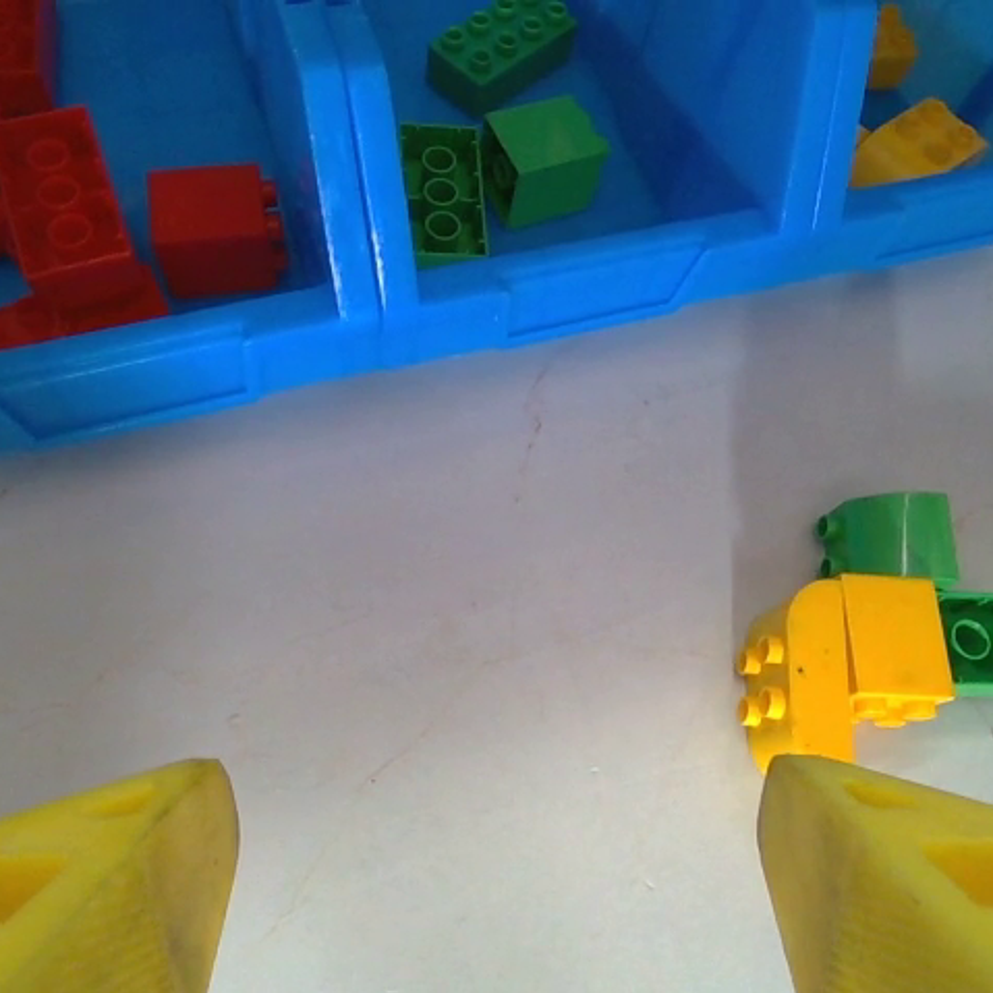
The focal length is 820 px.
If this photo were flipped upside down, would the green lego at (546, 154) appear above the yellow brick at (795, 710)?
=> no
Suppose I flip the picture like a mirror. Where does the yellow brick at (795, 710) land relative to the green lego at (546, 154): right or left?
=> left
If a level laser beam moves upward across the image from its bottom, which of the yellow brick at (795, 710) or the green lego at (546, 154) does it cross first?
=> the yellow brick
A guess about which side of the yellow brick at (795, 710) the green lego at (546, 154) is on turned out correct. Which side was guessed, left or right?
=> left
